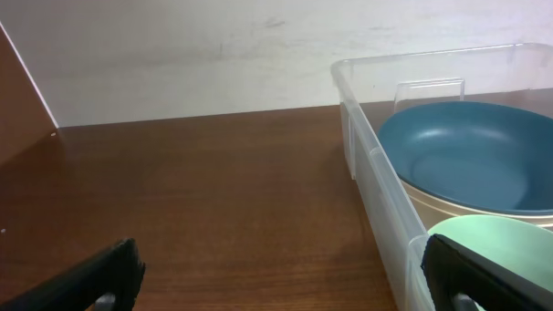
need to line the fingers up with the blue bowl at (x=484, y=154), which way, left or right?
right

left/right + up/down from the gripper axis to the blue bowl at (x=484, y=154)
right: 244 mm, then down: 94 mm

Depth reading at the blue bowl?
361 mm

